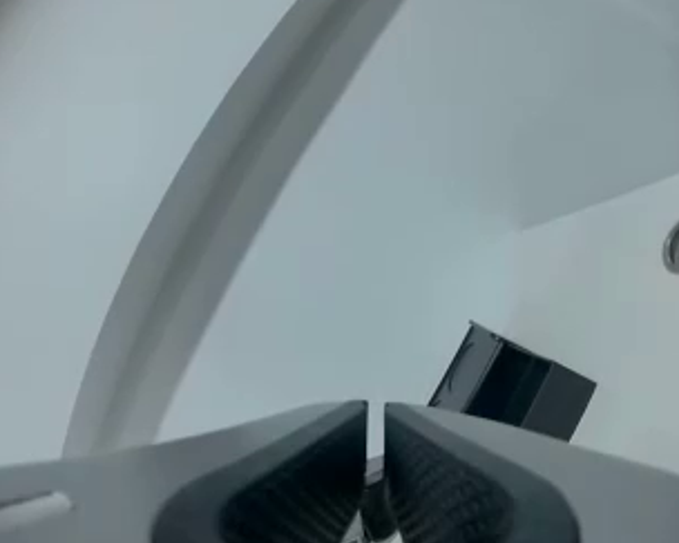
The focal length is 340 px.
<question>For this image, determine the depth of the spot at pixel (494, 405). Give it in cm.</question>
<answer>It's roughly 38 cm from the lens.</answer>
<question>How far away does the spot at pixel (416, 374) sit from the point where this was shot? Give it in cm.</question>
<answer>Around 72 cm.</answer>
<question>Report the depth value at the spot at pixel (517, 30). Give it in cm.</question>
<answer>Roughly 72 cm from the viewpoint.</answer>
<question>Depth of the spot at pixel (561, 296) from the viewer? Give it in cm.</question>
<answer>Depth: 42 cm.</answer>
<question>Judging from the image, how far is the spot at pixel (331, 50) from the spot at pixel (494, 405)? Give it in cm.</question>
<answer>It's about 88 cm.</answer>
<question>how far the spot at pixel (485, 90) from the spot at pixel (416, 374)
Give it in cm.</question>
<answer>It's about 71 cm.</answer>
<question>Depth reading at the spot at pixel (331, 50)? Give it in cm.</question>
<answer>78 cm, roughly.</answer>
